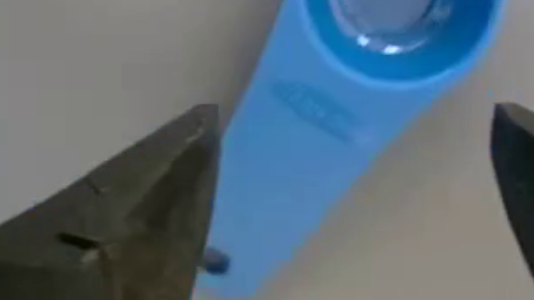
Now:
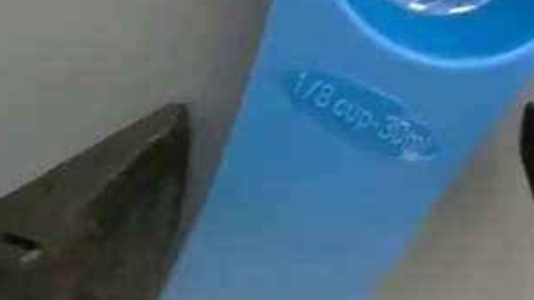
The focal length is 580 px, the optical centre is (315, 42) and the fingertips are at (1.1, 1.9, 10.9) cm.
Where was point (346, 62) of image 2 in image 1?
[316, 79]
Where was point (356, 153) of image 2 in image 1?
[326, 134]
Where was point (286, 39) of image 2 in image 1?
[277, 60]
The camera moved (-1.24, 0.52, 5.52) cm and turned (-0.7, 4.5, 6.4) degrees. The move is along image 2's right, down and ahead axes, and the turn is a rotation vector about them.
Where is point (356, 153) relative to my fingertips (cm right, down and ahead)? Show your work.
Same point in image 1: (326, 134)
Lens distortion: small
Corrected for the turn = (326, 134) rotated by (0.7, -4.5, -6.4) degrees = (290, 128)
Disparity in x = 290 - 356 = -66 px
Pixels from centre = 290 - 315 = -25 px
Depth = (focal length * move right - pixels from centre * move ahead) / disparity = (580 * (-1.24) - (-25) * 5.52) / (-66) = (-719.2 - (-138)) / (-66) = -581.2 / (-66) = 8.8 cm
Right of the camera = (x - centre x) * depth / focal length = (356 - 315) * 8.8 / 580 = 0.6 cm
Down from the camera = (y - centre y) * depth / focal length = (153 - 42) * 8.8 / 580 = 1.7 cm
From the fingertips = (right, down, depth) - fingertips = (0.6, 1.7, 8.8) - (1.1, 1.9, 10.9) = (-0.5, -0.2, -2.1) cm
Between the fingers? yes
